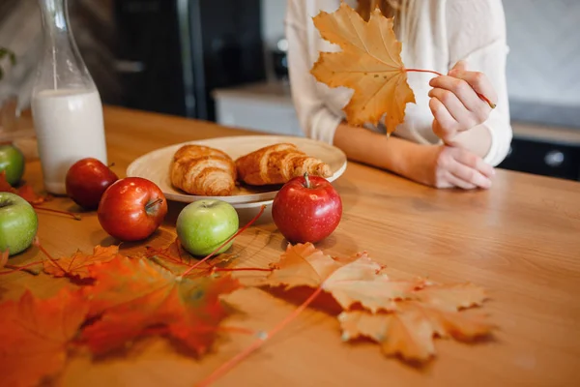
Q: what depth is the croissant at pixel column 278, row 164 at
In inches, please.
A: 36.2 in
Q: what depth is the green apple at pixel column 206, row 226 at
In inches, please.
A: 31.0 in
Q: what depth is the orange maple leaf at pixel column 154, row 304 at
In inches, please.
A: 27.2 in
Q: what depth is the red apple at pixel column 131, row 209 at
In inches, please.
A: 32.3 in
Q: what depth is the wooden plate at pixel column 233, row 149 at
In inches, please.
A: 42.9 in
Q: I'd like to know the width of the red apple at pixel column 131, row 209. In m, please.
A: 0.075 m
